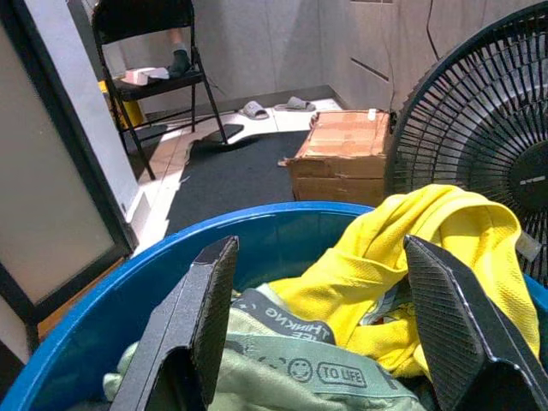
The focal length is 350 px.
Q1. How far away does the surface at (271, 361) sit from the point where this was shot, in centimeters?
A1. 21.6

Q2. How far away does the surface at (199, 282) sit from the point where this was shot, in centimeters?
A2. 8.6

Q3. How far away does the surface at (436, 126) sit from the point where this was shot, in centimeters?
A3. 38.6

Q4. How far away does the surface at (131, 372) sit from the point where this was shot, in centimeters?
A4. 6.7

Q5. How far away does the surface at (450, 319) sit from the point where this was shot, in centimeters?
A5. 8.1

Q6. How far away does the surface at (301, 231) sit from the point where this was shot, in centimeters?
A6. 30.6

